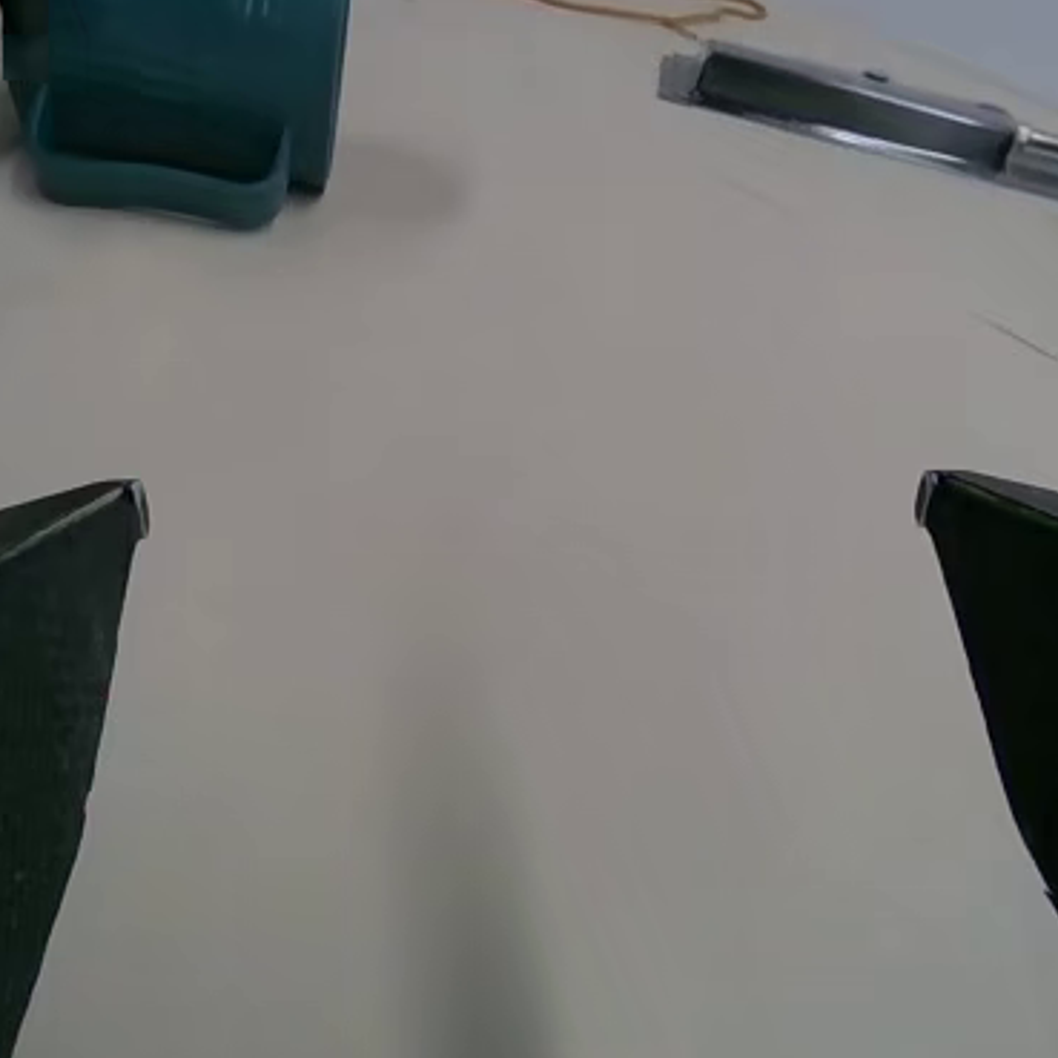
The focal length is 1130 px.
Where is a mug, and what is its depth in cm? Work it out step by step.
Pixel: (179, 75)
Opposite edges: (33, 37), (339, 83)
Apparent size = √((339 - 33)² + (83 - 37)²) = 309 px
True size ≈ 8.3 cm
Depth = focal length × true size / apparent size = 1130 × 8.3 / 309 = 30.4 cm
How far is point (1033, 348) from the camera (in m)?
0.36
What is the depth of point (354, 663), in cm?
18.5
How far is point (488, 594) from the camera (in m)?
0.20
